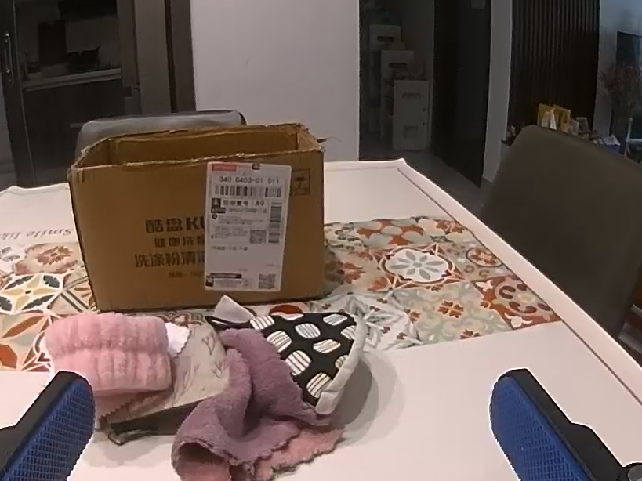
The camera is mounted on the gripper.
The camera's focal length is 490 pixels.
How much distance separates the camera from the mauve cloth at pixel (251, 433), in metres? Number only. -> 0.30
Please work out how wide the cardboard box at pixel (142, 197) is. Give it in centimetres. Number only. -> 23
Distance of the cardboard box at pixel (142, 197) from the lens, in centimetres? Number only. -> 42
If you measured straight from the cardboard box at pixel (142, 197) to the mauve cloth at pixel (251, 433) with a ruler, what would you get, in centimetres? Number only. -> 23
